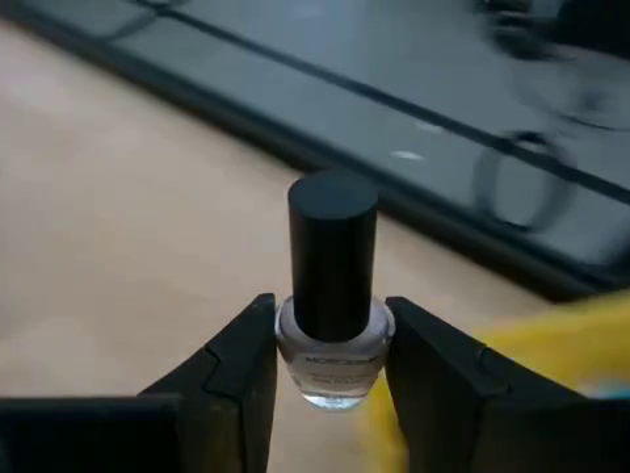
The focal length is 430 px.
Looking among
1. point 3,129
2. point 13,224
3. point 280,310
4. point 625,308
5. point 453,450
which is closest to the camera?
point 453,450

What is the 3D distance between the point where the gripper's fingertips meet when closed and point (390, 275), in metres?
0.140

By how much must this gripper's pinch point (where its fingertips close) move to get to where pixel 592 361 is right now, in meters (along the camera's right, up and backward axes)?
(0.115, -0.034, -0.077)

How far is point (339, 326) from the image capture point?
0.083 meters

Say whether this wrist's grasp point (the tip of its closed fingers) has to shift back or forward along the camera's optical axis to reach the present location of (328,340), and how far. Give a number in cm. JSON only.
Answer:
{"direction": "back", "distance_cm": 2.4}

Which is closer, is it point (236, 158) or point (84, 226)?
point (84, 226)

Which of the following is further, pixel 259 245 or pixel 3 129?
pixel 3 129

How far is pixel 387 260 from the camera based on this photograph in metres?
0.249

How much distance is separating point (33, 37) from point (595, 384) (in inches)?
19.93

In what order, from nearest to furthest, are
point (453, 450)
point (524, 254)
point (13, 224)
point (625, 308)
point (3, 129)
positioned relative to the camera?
point (453, 450) → point (625, 308) → point (524, 254) → point (13, 224) → point (3, 129)

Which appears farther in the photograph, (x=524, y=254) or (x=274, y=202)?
(x=274, y=202)

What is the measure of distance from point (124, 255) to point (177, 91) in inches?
5.62

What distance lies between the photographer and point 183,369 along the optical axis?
65mm

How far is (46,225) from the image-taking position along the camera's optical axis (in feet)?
0.850

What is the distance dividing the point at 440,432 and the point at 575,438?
31 mm

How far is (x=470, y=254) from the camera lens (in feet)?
0.822

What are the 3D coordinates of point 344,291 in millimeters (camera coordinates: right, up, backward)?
(5, -10, -79)

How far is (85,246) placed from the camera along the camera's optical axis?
0.251 metres

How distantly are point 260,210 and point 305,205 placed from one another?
0.198 meters

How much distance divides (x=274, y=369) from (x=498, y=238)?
0.622 ft

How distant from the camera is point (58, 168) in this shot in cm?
28.8

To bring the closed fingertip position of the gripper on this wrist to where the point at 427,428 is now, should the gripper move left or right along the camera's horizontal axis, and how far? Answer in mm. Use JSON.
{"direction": "right", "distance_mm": 17}

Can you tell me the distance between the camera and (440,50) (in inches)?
52.65

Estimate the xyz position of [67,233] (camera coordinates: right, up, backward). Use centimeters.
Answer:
(-15.7, 0.2, -25.6)

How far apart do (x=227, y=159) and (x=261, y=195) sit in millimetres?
42

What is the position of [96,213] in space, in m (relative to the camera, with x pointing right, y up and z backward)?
(-0.142, 0.015, -0.266)

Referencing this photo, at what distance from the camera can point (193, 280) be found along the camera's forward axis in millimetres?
239
